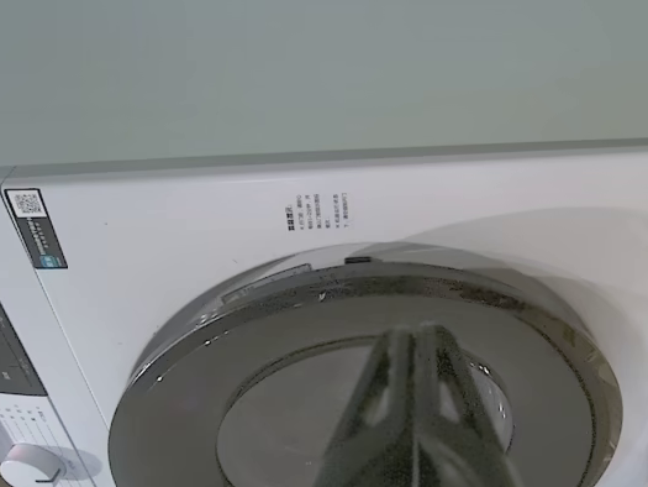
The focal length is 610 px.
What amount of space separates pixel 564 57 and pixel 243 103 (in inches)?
8.39

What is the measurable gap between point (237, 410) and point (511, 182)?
31.0cm

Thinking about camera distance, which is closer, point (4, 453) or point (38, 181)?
point (38, 181)

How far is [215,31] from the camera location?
382 millimetres

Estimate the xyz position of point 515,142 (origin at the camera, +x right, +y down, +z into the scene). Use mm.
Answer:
(139, -73, 428)

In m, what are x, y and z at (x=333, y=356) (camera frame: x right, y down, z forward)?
(0.009, 0.096, 0.512)

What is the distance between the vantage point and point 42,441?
0.58 m

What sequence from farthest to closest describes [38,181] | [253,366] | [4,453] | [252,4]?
[4,453] → [253,366] → [38,181] → [252,4]

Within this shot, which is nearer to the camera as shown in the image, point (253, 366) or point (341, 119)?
point (341, 119)

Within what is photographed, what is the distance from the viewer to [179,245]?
18.13 inches

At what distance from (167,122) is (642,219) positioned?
360mm

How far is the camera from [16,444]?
1.932 feet

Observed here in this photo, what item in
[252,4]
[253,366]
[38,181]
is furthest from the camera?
[253,366]

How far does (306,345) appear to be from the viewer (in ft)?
1.60

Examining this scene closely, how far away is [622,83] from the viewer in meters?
0.40

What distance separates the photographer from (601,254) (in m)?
0.47

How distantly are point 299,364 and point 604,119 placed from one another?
1.010 ft

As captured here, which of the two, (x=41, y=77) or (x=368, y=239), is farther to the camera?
(x=368, y=239)

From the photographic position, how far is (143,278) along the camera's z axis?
476 millimetres

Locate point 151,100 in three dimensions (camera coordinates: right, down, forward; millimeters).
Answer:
(-107, -89, 404)

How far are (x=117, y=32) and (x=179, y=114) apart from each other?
0.06 m

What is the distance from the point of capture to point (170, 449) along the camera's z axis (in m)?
0.55

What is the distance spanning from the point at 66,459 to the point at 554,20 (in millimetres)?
564
